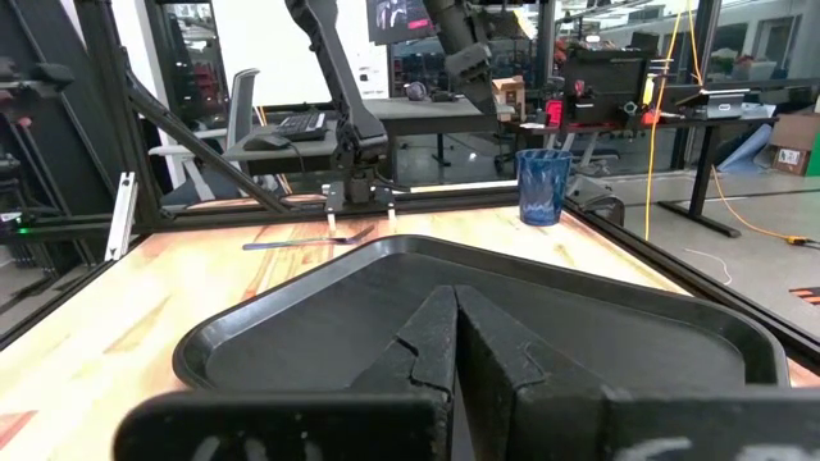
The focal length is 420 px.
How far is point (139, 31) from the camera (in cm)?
305.6
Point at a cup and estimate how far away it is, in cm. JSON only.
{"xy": [542, 161], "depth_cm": 65.6}
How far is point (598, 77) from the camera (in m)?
2.183
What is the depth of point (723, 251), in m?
2.490
